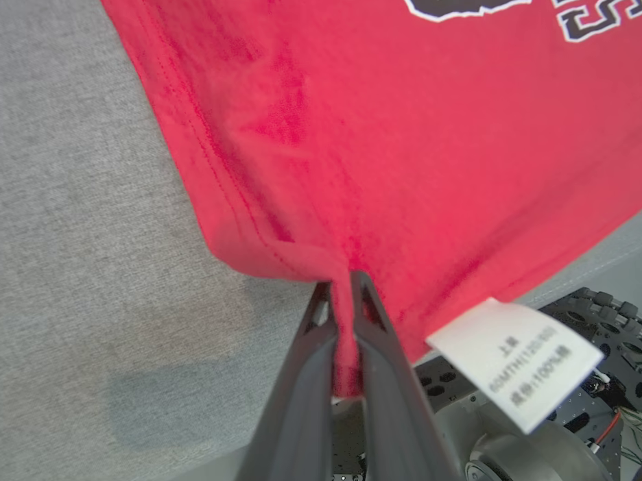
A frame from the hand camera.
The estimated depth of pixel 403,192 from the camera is sixteen centimetres.
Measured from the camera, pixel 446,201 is sixteen centimetres away.
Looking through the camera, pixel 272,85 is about fifteen centimetres away.
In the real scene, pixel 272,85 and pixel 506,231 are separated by fourteen centimetres, point to point.
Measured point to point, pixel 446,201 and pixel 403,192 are two centimetres apart.
